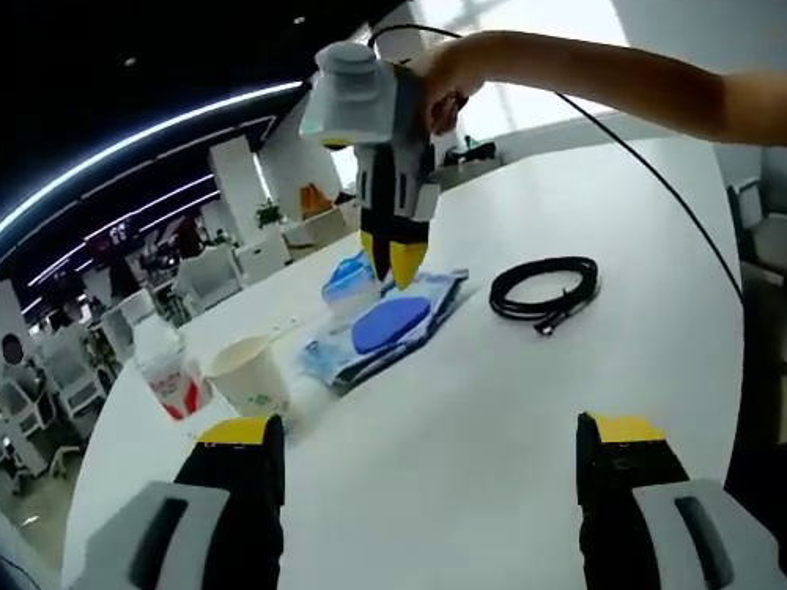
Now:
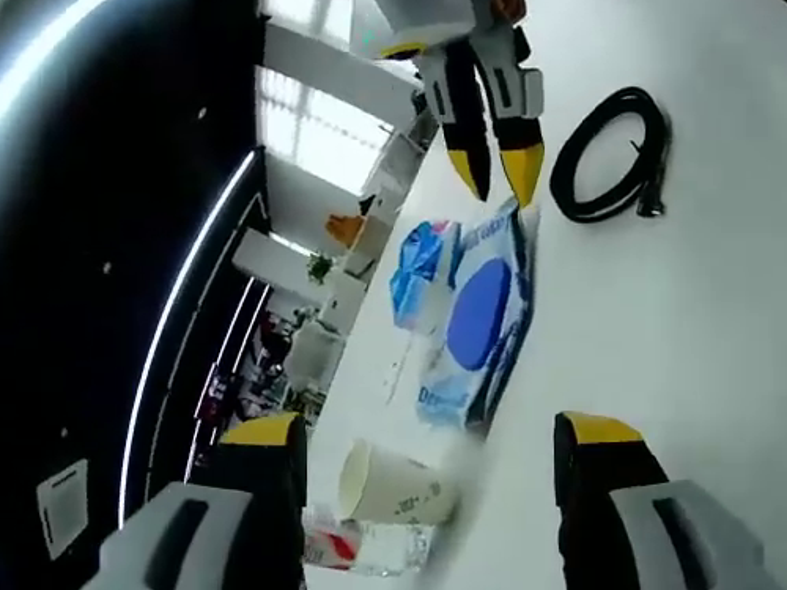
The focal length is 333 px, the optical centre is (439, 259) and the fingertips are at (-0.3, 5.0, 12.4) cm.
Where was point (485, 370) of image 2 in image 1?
[370, 355]
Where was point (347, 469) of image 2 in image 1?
[228, 350]
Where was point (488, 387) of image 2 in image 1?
[365, 365]
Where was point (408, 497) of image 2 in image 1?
[265, 395]
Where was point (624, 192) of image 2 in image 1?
[536, 310]
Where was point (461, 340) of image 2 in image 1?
[364, 331]
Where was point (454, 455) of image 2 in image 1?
[308, 396]
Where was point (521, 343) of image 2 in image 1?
[407, 354]
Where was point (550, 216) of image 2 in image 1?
[481, 296]
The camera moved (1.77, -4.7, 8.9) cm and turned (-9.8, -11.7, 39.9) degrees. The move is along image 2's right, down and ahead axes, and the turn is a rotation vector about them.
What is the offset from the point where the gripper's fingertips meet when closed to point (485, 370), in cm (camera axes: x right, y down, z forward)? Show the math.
Same point in image 1: (370, 355)
Lens distortion: small
Without the rotation = (370, 355) rotated by (9.8, 11.7, -39.9) degrees = (491, 298)
Parallax in y = 298 − 370 = -72 px
Pixels from centre = 298 − 259 = 39 px
Depth = (focal length × move down − pixels from centre × move ahead) ÷ parallax = (333 × (-4.7) − 39 × 8.9) ÷ (-72) = (-1565.1 − 347.1) ÷ (-72) = -1912.2 ÷ (-72) = 26.6 cm
Right of the camera ≈ 3.9 cm
Down from the camera ≈ 9.3 cm
From the fingertips = (right, down, depth) − fingertips = (3.9, 9.3, 26.6) − (-0.3, 5.0, 12.4) = (4.2, 4.3, 14.2) cm
Between the fingers? no
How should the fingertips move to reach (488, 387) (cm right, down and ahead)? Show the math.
Same point in image 1: (365, 365)
Lens distortion: small
Without the rotation = (365, 365) rotated by (9.8, 11.7, -39.9) degrees = (493, 308)
Parallax in y = 308 − 387 = -79 px
Pixels from centre = 308 − 259 = 49 px
Depth = (focal length × move down − pixels from centre × move ahead) ÷ parallax = (333 × (-4.7) − 49 × 8.9) ÷ (-79) = (-1565.1 − 436.1) ÷ (-79) = -2001.2 ÷ (-79) = 25.3 cm
Right of the camera ≈ 3.9 cm
Down from the camera ≈ 10.3 cm
From the fingertips = (right, down, depth) − fingertips = (3.9, 10.3, 25.3) − (-0.3, 5.0, 12.4) = (4.2, 5.3, 12.9) cm
Between the fingers? no
